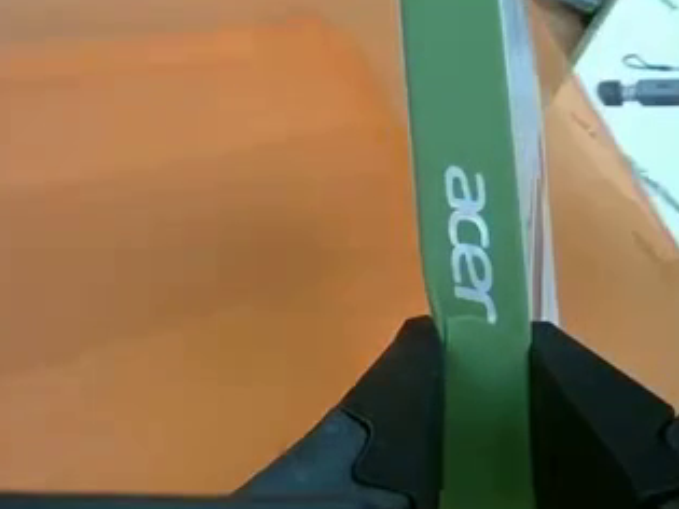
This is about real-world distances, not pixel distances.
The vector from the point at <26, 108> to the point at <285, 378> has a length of 10.1cm.
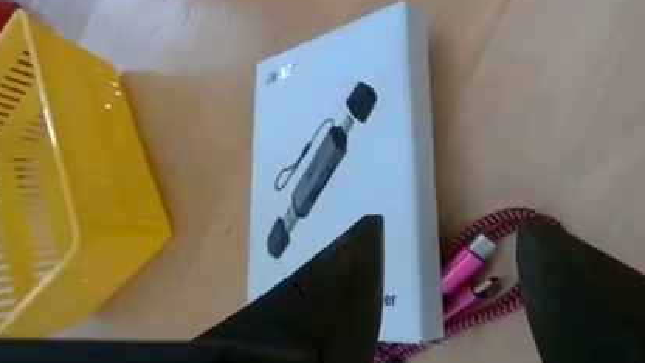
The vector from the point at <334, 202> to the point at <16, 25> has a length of 21.4cm.
